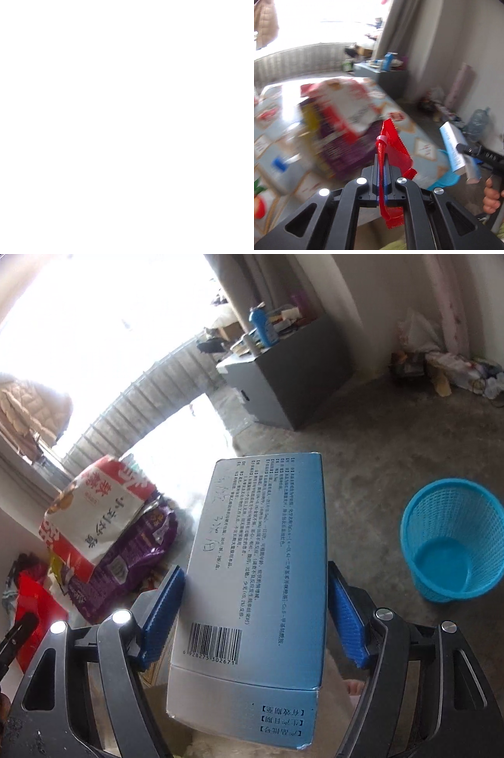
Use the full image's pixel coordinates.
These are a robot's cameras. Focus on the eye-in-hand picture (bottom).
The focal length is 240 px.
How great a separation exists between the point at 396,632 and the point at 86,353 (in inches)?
102.36

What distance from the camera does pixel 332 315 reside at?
0.947m

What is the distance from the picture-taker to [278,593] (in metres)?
0.100

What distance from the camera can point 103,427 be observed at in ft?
6.555

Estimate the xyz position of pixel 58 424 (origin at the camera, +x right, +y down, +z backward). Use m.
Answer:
(-1.596, -0.678, -1.406)

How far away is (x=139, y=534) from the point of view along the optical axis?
0.951 ft

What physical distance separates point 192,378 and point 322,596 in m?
2.408

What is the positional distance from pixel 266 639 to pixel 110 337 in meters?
2.518

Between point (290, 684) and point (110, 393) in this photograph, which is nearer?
point (290, 684)

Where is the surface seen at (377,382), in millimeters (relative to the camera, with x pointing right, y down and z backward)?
(711, -714, -1100)

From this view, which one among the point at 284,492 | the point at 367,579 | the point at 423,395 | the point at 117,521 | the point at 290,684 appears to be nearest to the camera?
the point at 290,684

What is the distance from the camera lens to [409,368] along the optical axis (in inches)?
32.82

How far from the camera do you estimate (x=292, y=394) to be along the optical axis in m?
0.959

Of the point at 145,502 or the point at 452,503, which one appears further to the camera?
the point at 452,503

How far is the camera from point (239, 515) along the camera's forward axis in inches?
5.47

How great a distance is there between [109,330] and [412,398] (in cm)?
242.5

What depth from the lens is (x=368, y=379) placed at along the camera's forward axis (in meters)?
1.118
